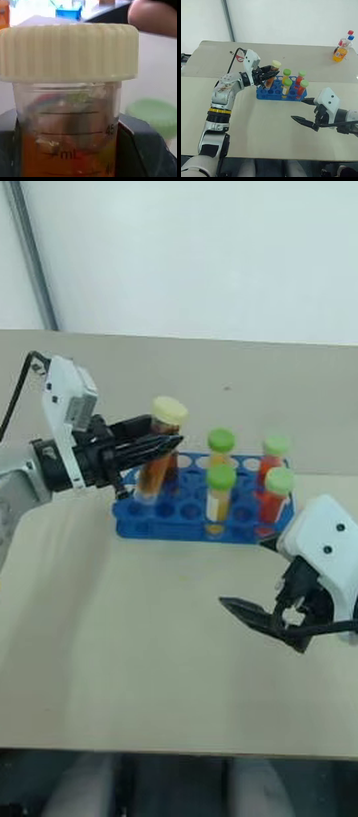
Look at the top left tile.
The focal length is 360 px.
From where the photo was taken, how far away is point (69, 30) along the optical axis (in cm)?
7.5

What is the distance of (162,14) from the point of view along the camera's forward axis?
974 mm

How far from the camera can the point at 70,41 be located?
0.245 feet

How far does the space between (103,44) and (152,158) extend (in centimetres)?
2.6

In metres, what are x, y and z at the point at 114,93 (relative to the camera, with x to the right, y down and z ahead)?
(0.006, 0.001, 0.083)

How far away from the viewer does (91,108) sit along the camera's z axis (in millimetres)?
80

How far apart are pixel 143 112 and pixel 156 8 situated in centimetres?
79.1

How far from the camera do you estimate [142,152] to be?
0.079 m

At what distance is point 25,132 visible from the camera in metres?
0.084

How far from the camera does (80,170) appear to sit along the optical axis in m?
0.081

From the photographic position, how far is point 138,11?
999mm

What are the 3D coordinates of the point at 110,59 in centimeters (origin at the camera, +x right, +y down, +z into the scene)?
(0.4, -0.6, 7.8)

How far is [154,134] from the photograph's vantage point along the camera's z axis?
85 mm

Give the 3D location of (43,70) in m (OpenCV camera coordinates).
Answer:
(-0.010, -0.004, 0.076)

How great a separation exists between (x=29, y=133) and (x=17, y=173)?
0.015 m
